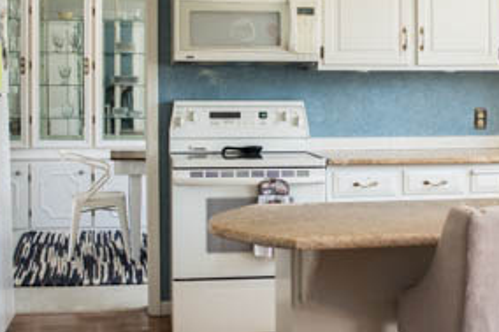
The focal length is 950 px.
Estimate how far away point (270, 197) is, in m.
4.68
